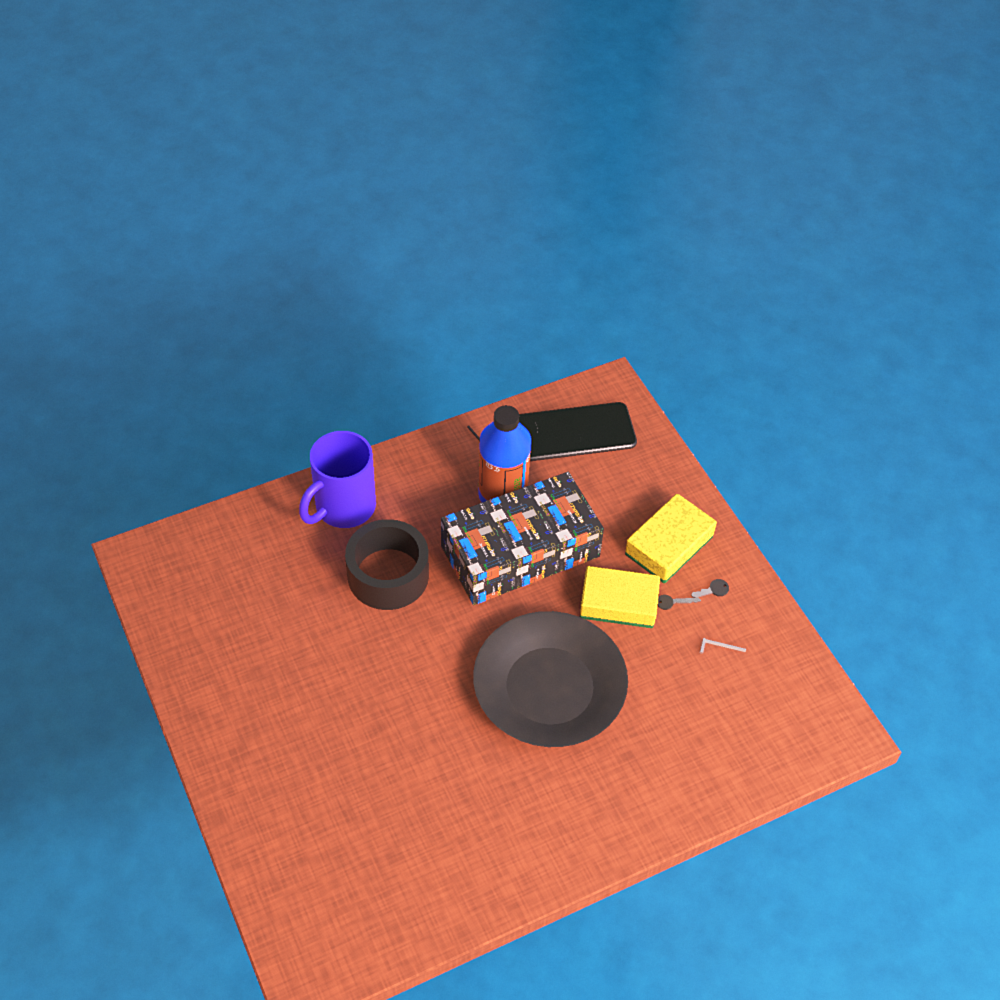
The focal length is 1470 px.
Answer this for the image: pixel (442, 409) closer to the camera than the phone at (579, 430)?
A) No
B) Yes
A) No
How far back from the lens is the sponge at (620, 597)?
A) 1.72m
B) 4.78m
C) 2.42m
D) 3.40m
A) 1.72m
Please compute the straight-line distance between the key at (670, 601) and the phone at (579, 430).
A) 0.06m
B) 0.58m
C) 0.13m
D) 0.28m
D) 0.28m
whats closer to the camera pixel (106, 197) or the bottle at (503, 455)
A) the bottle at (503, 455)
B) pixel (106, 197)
A) the bottle at (503, 455)
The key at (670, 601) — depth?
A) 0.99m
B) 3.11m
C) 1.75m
C) 1.75m
